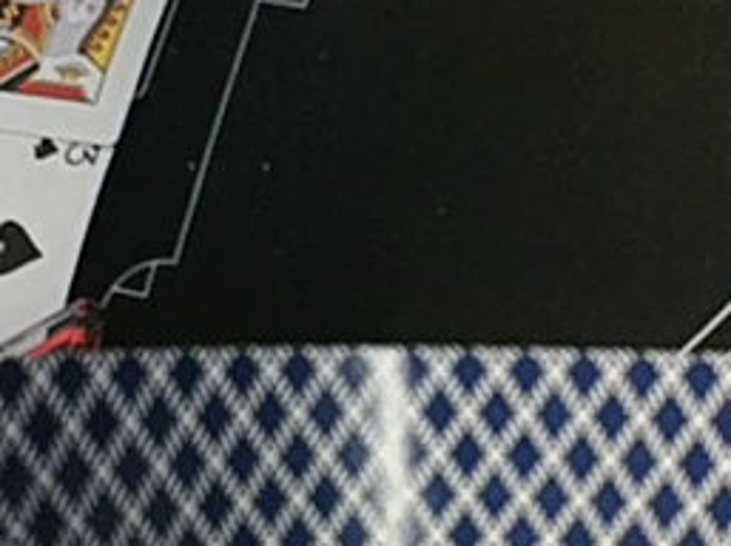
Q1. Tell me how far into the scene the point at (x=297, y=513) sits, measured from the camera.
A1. 62 millimeters

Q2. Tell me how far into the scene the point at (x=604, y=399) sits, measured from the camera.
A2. 64 millimeters

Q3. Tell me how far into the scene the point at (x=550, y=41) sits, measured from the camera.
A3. 201 millimeters

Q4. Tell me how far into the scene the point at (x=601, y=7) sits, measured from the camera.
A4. 201 millimeters

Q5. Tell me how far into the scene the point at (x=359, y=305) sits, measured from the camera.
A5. 192 millimeters

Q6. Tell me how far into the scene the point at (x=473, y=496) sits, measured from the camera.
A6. 63 millimeters

